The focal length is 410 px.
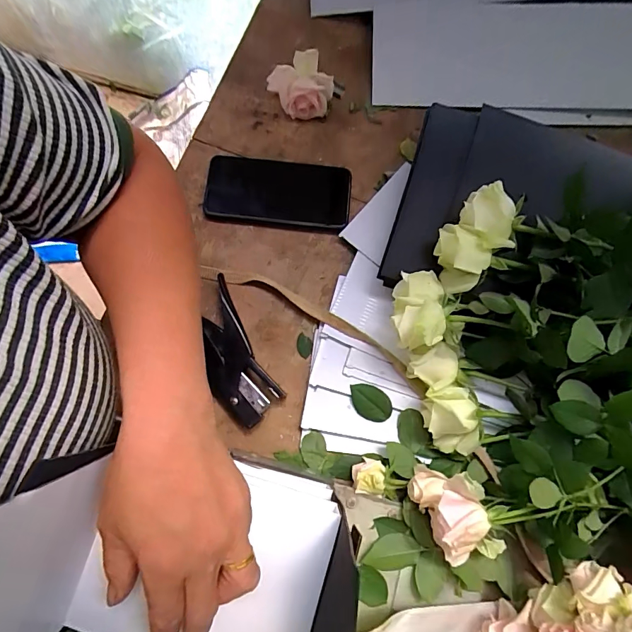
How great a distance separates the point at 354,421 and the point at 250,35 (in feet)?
1.57

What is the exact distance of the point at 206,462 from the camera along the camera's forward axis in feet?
0.78

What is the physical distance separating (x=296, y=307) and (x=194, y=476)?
0.772 feet

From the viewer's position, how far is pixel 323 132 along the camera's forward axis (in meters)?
0.50

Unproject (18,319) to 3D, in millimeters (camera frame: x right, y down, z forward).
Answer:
(-149, 2, 205)

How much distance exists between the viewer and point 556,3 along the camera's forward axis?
1.589 feet

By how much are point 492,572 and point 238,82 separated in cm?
60.2

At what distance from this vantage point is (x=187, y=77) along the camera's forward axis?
1.35m

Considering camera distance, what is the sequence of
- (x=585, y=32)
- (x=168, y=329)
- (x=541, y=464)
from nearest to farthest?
(x=168, y=329) → (x=541, y=464) → (x=585, y=32)

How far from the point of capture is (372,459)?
0.41 m

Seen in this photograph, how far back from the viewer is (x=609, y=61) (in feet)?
1.91

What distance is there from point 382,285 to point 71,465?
0.31 metres

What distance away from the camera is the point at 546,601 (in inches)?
12.88

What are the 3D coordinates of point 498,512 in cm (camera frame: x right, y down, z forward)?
(14.6, 15.8, 33.0)

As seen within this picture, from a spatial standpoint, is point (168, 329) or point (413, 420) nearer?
point (168, 329)

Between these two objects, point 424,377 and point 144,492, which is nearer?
point 144,492

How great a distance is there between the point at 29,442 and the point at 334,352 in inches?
10.58

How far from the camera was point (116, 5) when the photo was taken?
4.113 ft

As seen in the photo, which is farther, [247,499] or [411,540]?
[411,540]

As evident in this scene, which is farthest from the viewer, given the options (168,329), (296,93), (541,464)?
(296,93)

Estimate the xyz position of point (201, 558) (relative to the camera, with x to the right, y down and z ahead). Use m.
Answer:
(-0.063, 0.134, 0.227)

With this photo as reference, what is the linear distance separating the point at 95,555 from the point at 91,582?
1.8cm

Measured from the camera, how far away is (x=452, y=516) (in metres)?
0.33
